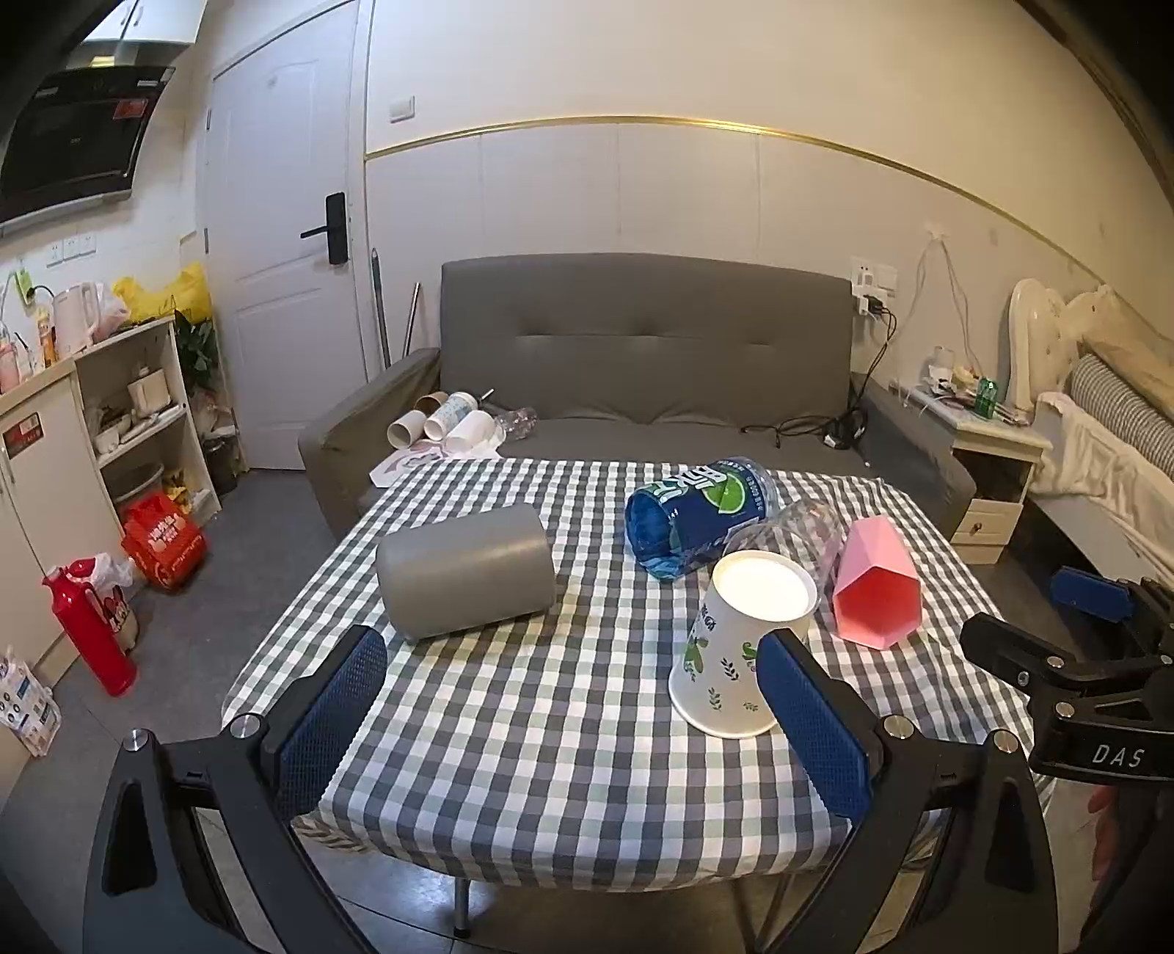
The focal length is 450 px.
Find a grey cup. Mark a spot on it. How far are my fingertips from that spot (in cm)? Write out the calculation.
Where the fingertips would meet: pixel (569, 619), depth ≈ 13.1 cm
Grey cup: pixel (467, 569), depth ≈ 25.1 cm
Ahead = object depth - fingertip depth = 25.1 - 13.1 = 12.0 cm
Right of the fingertips ≈ -5.9 cm
Down from the fingertips ≈ 0.4 cm
Distance = √(ahead² + right² + down²) = √(12.0² + (-5.9)² + 0.4²) = 13.4 cm
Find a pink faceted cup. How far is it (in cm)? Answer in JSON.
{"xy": [877, 588], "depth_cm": 23.3}
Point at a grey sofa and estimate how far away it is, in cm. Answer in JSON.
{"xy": [646, 382], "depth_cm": 114.8}
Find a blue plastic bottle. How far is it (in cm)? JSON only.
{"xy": [698, 514], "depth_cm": 30.0}
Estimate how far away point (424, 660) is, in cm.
25.7
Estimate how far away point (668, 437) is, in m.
1.078
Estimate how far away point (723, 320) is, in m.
1.064
